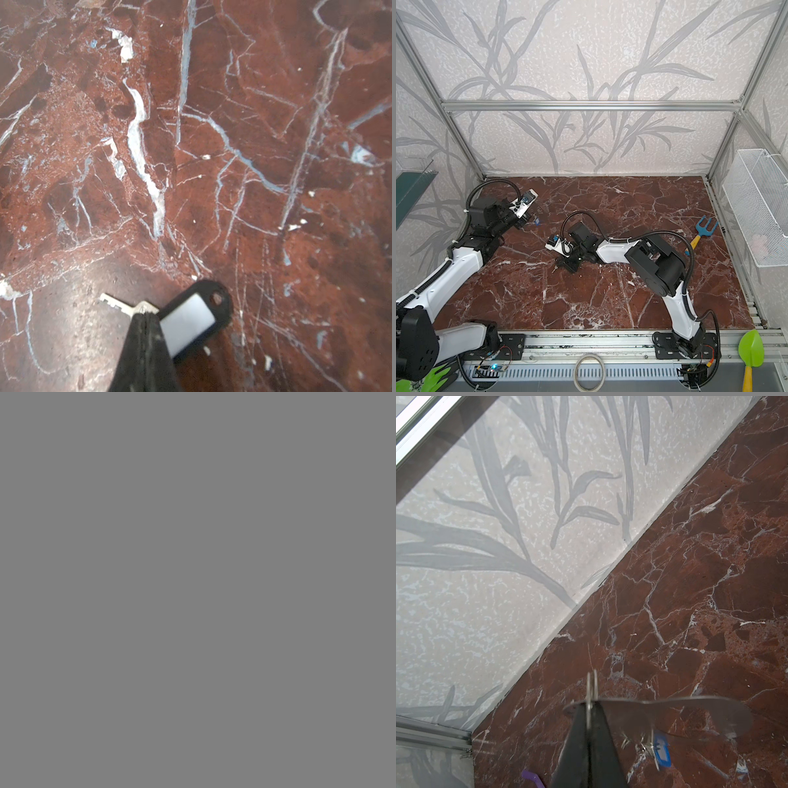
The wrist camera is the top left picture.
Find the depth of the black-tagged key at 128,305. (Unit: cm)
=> 11.4 cm or so.
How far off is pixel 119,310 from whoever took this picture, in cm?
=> 11.3 cm from the camera.
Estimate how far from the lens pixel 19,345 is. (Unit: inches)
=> 4.1 in from the camera.
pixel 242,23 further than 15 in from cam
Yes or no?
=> no
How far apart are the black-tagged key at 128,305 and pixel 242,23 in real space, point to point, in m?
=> Roughly 0.208 m in a straight line.
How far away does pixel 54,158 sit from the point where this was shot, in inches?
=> 5.9 in or so.
